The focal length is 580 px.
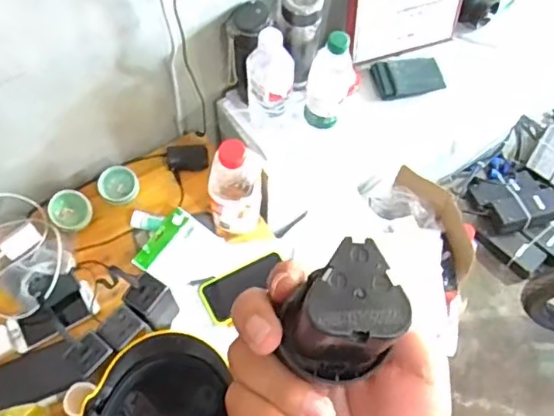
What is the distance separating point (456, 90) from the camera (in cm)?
165.0

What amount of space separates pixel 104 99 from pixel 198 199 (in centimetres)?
22.9

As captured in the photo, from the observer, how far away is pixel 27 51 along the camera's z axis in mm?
756

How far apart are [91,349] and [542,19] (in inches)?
65.14

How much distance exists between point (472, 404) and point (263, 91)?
0.892 meters

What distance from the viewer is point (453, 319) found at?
1.167 metres

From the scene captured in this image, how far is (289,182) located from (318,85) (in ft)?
0.971

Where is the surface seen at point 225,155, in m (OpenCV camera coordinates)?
(-0.072, -0.074, 0.827)

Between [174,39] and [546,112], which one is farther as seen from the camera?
[546,112]

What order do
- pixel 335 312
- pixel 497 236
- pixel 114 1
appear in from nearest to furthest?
1. pixel 335 312
2. pixel 114 1
3. pixel 497 236

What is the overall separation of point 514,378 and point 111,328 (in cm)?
100.2

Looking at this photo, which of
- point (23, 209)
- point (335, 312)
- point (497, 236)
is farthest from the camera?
point (497, 236)

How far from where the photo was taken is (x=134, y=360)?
79.8cm

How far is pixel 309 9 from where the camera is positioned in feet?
2.903

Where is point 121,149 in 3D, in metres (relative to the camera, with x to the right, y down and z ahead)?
(-0.265, -0.100, 1.003)

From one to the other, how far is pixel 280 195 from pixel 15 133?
1.598ft

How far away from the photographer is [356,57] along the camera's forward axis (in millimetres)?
1024

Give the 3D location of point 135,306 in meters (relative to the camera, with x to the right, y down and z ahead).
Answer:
(-0.196, 0.137, 0.813)

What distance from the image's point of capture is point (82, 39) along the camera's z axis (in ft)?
2.580

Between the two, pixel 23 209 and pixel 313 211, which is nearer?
pixel 23 209

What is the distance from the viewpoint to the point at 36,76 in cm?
79.4

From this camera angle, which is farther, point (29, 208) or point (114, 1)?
point (29, 208)

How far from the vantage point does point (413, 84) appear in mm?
1034
